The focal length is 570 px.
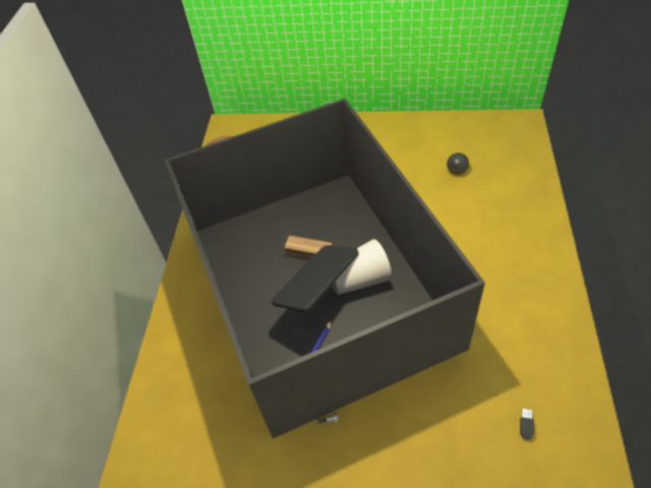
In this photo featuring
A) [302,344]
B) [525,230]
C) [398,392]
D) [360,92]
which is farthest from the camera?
[360,92]

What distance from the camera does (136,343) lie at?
146.8cm

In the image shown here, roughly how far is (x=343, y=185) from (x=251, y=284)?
0.835 ft

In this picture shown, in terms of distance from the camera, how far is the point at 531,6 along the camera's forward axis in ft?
3.309

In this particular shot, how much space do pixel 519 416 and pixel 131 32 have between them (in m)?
2.546

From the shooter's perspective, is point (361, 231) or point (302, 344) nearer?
point (302, 344)

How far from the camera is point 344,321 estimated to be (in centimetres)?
85.7

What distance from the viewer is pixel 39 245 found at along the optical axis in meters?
1.055

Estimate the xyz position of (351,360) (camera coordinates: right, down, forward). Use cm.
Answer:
(3.1, 13.9, 68.6)

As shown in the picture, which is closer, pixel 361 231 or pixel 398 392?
pixel 398 392

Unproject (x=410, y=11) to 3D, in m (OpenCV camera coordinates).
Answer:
(0.153, -0.419, 1.033)

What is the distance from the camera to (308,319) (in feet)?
2.834

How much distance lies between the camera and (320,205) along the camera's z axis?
1.005 m

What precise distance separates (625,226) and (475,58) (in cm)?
94.9

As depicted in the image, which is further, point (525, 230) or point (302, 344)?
point (525, 230)

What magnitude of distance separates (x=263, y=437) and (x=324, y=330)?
173 mm

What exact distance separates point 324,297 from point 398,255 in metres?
0.139

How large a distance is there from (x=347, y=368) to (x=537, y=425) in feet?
0.870

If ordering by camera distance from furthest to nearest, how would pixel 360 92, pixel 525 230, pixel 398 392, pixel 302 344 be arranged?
pixel 360 92, pixel 525 230, pixel 302 344, pixel 398 392

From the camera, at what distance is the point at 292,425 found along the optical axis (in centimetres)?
75.3

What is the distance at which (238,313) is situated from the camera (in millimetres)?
881

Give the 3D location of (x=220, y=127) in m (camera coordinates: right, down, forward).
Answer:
(-0.214, -0.236, 1.163)

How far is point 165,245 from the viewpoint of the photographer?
1.847 meters
